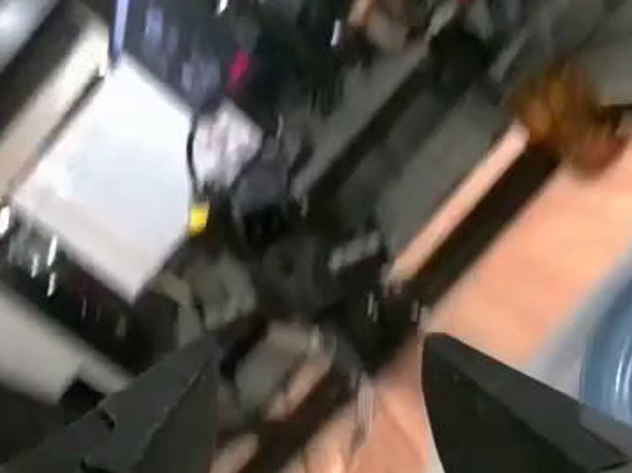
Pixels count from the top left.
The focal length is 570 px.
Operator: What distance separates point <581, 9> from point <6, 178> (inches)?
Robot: Roughly 136.5 inches
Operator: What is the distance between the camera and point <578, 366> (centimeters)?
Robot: Roughly 45.9 centimeters
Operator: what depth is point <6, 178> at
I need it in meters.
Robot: Roughly 3.226 meters
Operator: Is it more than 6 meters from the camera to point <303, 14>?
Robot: No
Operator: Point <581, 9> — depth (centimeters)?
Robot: Roughly 340.2 centimeters
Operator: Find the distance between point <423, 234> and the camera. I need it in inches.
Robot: Roughly 33.4 inches
